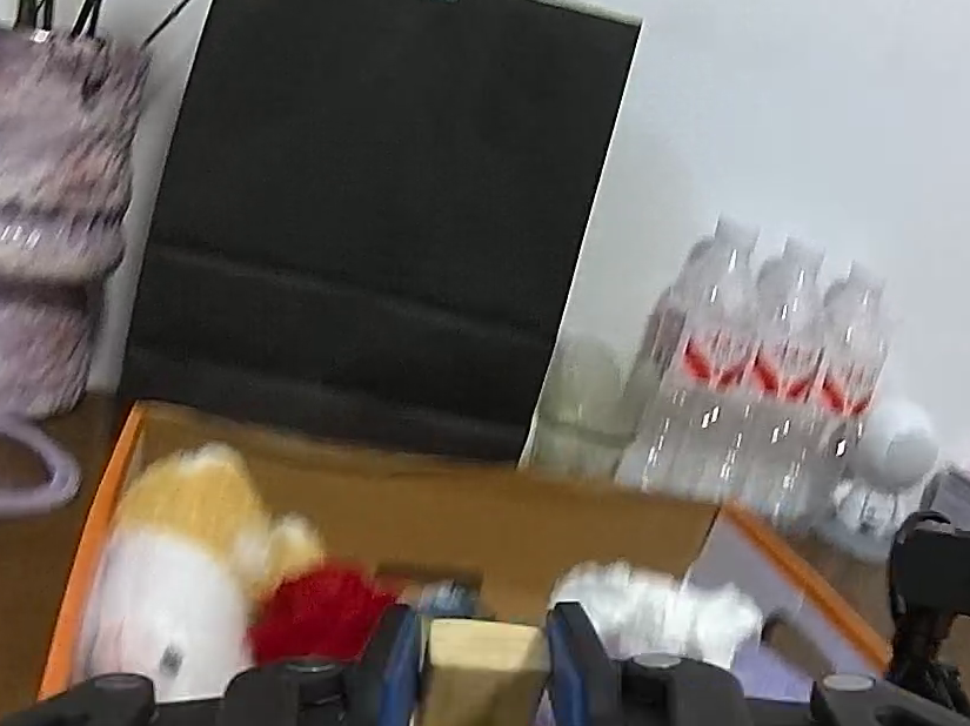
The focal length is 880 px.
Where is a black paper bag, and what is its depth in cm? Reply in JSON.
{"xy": [382, 168], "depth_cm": 49.7}
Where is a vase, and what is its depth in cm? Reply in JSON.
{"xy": [42, 120], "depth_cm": 43.5}
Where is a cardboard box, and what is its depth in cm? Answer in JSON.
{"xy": [506, 529], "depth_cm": 46.4}
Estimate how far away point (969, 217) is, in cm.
68.5
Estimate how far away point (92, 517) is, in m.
0.287
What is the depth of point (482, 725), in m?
0.134
